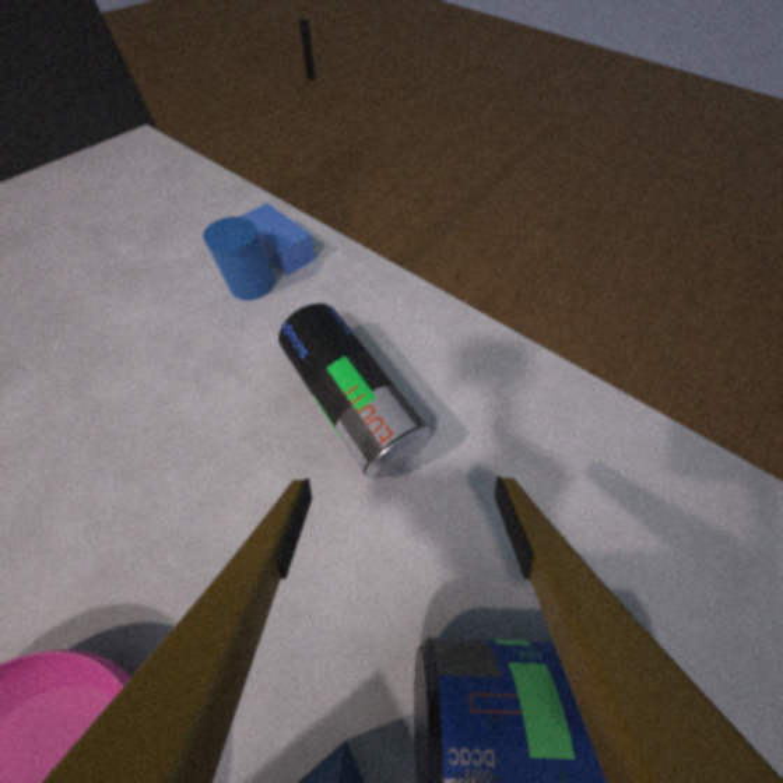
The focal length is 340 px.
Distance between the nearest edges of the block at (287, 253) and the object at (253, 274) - 1.0 cm
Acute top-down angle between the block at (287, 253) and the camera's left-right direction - 43 degrees
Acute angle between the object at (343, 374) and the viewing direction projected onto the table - 39 degrees
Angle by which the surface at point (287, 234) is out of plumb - 90 degrees
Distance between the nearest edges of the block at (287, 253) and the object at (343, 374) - 8.9 cm
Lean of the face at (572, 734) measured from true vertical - 76 degrees
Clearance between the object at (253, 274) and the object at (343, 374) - 7.6 cm
